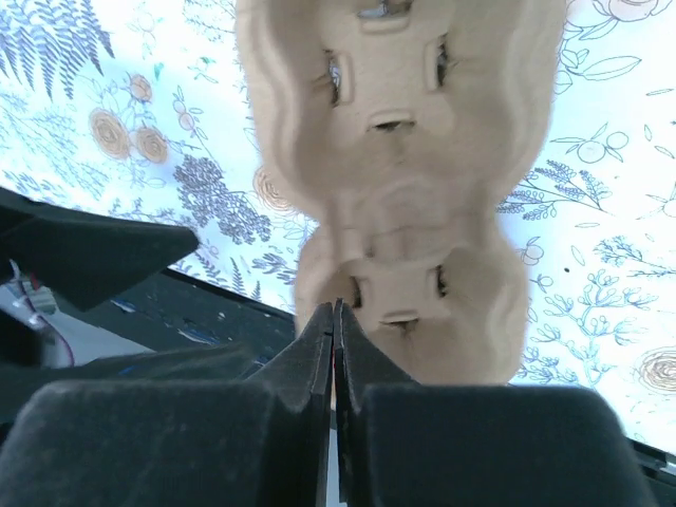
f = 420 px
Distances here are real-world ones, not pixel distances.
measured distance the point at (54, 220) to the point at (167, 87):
0.121 m.
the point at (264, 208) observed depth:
0.290 m.
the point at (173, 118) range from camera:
0.280 m.
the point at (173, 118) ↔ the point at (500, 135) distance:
0.224 m.
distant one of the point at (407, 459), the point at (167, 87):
The point at (167, 87).
